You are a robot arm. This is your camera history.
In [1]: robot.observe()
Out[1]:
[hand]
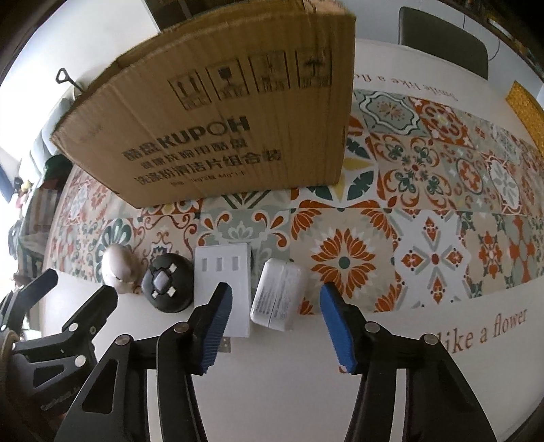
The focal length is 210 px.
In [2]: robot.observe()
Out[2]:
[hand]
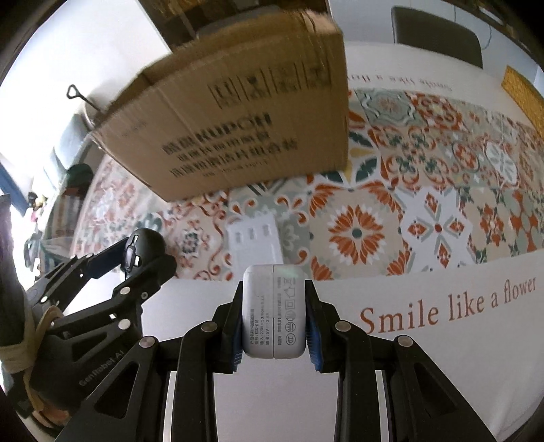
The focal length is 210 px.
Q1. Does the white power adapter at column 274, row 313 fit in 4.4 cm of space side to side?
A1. yes

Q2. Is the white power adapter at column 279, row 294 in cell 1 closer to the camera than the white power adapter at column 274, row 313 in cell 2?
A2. no

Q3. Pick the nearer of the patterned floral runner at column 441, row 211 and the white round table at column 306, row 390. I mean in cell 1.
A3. white round table

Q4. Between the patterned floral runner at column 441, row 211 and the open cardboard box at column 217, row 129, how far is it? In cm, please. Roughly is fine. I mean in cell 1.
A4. 21

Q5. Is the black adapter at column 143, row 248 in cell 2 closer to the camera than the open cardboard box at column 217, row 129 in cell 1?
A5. no

